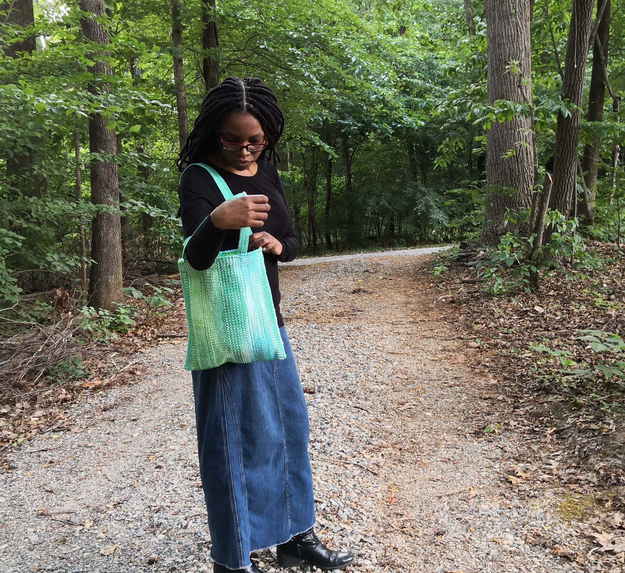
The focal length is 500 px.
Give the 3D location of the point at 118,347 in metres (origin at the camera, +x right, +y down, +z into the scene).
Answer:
(-2.44, 0.76, 6.25)

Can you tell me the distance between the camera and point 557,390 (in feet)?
12.6

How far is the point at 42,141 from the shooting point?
21.2 ft

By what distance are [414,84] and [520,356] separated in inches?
480

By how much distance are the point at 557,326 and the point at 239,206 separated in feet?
15.5

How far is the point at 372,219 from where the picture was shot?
59.7 feet

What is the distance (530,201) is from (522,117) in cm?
120

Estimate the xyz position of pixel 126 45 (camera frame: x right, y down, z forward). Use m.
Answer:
(-2.27, -2.94, 6.05)

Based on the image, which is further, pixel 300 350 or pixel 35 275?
pixel 35 275

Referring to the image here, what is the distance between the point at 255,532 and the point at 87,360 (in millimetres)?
4553

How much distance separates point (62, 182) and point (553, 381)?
7.01m

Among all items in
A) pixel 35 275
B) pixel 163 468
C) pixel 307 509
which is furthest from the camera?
pixel 35 275

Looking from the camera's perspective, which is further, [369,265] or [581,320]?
[369,265]

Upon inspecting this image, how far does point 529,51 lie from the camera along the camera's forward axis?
713 centimetres

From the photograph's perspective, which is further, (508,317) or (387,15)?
(387,15)

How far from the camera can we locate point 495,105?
5239mm

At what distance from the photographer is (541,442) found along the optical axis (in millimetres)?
3237

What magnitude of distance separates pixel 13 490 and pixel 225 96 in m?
3.21

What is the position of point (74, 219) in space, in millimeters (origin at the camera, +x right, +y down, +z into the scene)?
(-3349, -947, 6997)

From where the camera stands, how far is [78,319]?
594 centimetres

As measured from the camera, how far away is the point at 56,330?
17.9 feet

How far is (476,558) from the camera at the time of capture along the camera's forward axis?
2241 mm

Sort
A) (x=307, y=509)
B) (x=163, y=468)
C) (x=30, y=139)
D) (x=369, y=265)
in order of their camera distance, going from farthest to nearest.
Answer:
(x=369, y=265)
(x=30, y=139)
(x=163, y=468)
(x=307, y=509)
